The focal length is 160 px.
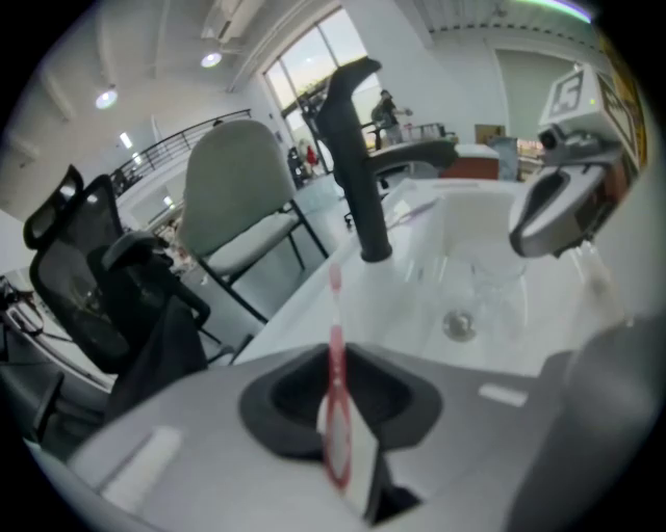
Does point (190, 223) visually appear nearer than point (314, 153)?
Yes

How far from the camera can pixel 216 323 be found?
1.169m

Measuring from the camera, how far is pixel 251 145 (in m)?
0.327

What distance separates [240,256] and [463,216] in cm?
69.4

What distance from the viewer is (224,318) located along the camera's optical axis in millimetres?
1193

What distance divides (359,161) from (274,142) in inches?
16.64

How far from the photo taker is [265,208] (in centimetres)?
44.4

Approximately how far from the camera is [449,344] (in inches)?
7.68

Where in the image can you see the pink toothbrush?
(335, 400)

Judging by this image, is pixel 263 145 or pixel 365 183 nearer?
pixel 365 183

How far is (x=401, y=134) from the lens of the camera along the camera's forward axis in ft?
6.664

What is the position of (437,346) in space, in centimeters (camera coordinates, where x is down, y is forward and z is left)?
(12.5, 19.9, -15.9)

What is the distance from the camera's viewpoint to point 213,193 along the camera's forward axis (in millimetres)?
313

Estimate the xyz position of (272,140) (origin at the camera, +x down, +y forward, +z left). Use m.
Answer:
(-0.370, 0.374, 0.182)

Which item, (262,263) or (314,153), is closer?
(262,263)

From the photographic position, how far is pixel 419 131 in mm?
2190

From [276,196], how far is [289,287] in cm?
85.3

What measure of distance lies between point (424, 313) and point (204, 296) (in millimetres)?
2190
